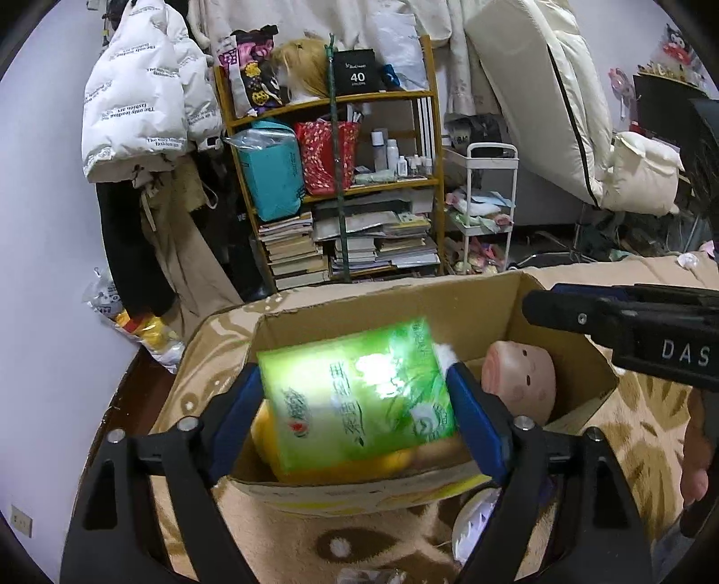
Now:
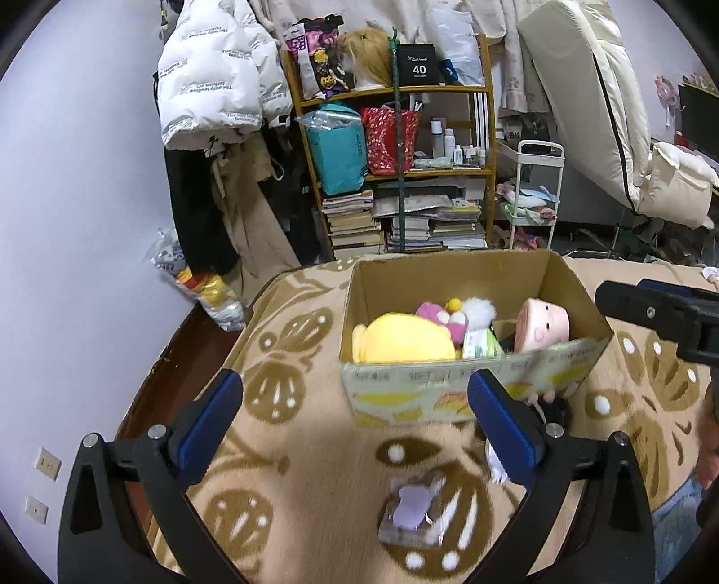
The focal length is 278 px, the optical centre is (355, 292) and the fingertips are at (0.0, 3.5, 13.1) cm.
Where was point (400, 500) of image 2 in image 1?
out of view
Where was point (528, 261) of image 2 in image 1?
[492, 289]
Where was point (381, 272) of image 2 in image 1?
[297, 323]
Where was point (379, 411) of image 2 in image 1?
[306, 510]
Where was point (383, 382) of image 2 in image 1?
[293, 497]
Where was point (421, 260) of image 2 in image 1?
[352, 304]
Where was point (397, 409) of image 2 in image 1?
[328, 509]
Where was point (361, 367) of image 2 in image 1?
[254, 486]
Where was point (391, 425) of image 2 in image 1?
[329, 517]
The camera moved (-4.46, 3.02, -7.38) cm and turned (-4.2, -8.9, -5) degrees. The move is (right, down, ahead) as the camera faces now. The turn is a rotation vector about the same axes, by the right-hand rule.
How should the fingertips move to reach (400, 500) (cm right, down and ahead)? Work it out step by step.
Match in image 1: out of view, so can't triangulate
Estimated depth ~ 19.1 cm
Right of the camera ~ 4.0 cm
Down from the camera ~ 18.2 cm
Offset = (right, down, depth) - fingertips = (4.0, 18.2, 19.1) - (0.0, 3.5, 13.1) = (4.0, 14.7, 6.0) cm
Between the fingers? no
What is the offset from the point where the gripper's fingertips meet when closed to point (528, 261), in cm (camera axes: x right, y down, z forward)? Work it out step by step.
Match in image 1: (492, 289)
Lens distortion: too large to triangulate
Estimated depth ~ 28.1 cm
Right of the camera ~ 20.4 cm
Down from the camera ~ -3.7 cm
Offset = (right, down, depth) - fingertips = (20.4, -3.7, 28.1) - (0.0, 3.5, 13.1) = (20.4, -7.2, 15.0) cm
Between the fingers? no
